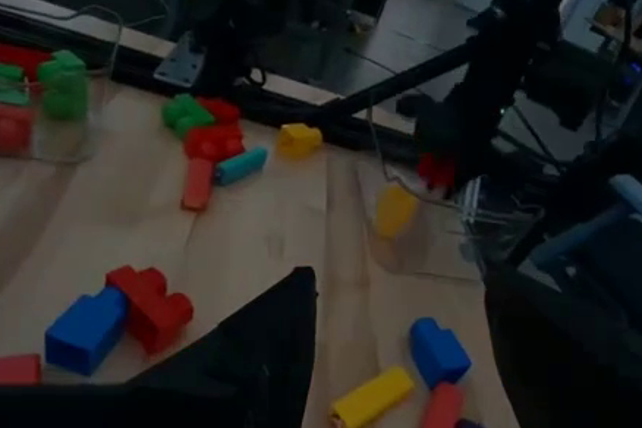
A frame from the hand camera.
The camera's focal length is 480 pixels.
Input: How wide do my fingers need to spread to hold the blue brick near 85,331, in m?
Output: That'd be about 0.040 metres.
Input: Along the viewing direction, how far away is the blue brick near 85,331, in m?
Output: About 0.309 metres.
